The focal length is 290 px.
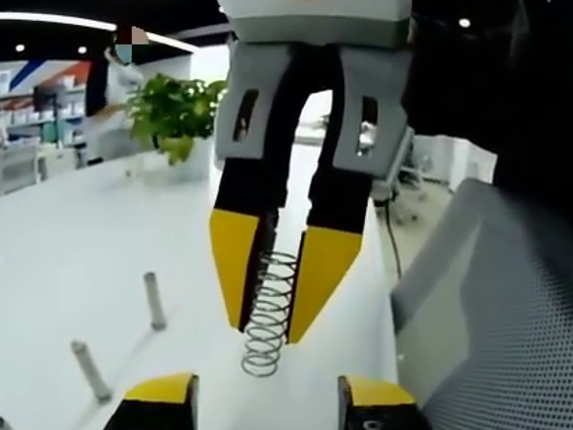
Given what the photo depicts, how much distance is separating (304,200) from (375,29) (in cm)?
58.9

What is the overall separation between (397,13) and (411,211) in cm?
371.4

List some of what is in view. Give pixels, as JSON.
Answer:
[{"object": "spring", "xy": [268, 314]}]

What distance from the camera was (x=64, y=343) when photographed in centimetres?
20.0

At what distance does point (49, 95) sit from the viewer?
8.605 ft

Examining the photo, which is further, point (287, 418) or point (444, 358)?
point (444, 358)

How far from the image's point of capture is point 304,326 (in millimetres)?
105

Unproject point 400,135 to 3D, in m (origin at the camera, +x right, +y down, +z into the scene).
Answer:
(0.044, -0.031, 0.105)

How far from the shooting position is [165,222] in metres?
0.511

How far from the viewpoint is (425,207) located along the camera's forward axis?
3.649 m

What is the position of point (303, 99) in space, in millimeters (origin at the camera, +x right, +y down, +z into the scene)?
(8, -57, 137)

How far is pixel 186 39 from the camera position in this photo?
14.359 feet

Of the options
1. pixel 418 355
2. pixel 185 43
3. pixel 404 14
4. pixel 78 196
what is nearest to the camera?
pixel 404 14

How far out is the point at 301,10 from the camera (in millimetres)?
97

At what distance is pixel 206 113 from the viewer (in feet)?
2.453

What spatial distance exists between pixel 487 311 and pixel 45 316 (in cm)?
42.8

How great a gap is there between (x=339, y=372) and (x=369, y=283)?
0.158m

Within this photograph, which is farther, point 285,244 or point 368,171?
point 285,244
